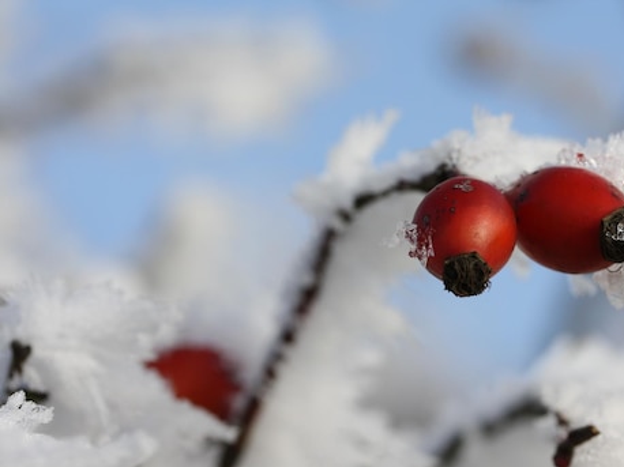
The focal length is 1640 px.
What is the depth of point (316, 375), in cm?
23.1
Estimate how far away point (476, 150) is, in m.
0.185
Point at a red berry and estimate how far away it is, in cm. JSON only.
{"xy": [572, 219], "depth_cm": 16.8}
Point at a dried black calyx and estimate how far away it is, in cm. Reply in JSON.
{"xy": [619, 233], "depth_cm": 16.6}
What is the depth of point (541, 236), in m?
0.170
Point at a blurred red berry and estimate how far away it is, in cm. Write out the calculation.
Location: (199, 377)
Edge pixels: (160, 353), (233, 400)
Apparent span = √((233 - 160)² + (400 - 353)²) = 87 px
True span ≈ 1.3 cm
Depth = focal length · true span / apparent span = 1640 · 1.3 / 87 = 24.5 cm
